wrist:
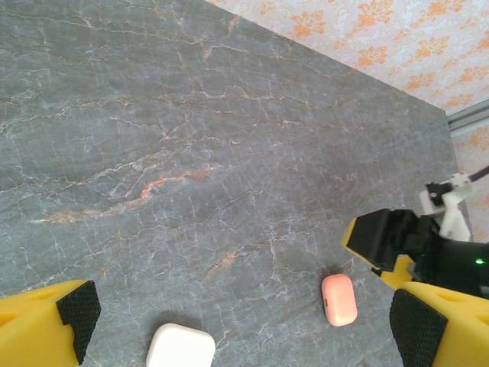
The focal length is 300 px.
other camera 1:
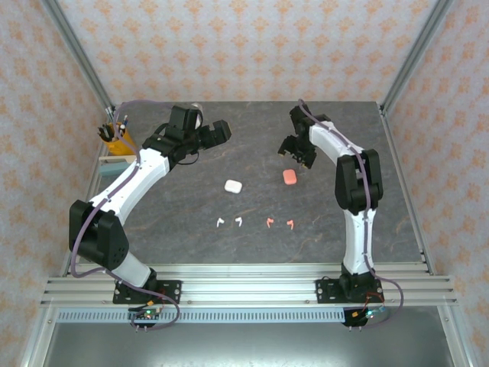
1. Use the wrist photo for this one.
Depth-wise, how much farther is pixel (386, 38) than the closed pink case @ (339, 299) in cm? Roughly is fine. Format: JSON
{"estimate_cm": 11}
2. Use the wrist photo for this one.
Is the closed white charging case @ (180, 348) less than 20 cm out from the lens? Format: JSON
{"estimate": false}
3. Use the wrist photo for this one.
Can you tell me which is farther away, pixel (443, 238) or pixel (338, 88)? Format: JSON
{"estimate": "pixel (338, 88)"}
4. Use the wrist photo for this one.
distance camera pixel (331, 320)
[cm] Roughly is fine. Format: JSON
{"estimate_cm": 36}
